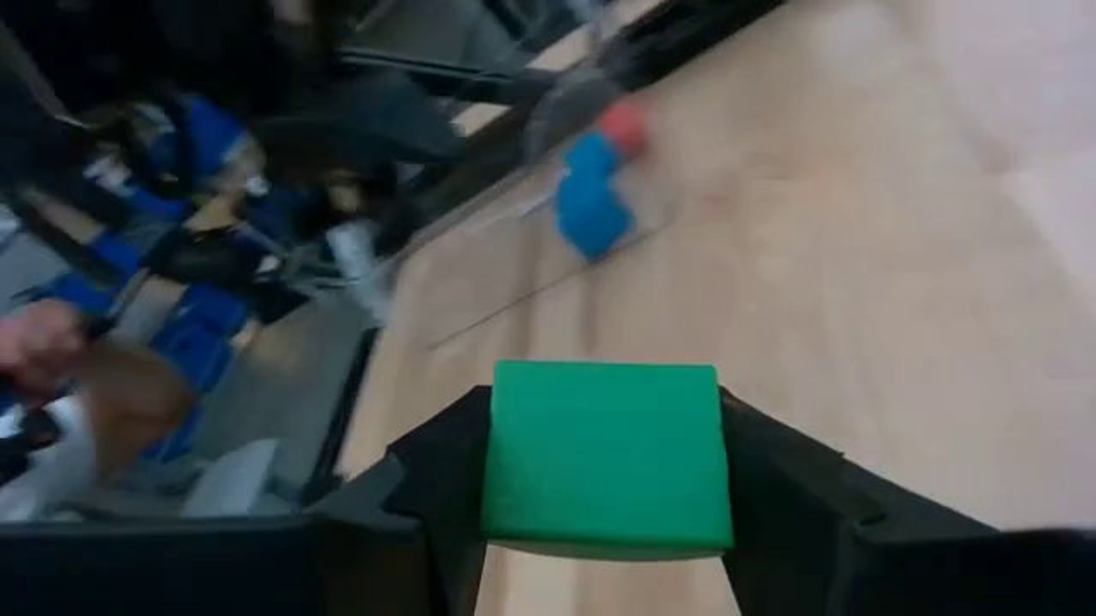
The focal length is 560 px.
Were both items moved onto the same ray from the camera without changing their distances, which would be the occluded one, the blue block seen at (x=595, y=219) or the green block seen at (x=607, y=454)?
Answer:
the blue block
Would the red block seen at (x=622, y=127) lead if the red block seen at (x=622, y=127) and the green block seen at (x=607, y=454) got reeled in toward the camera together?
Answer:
no
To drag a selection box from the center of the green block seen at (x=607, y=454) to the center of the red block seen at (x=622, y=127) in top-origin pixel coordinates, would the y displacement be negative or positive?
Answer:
negative
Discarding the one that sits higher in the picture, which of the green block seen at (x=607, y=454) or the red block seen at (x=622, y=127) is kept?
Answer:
the green block
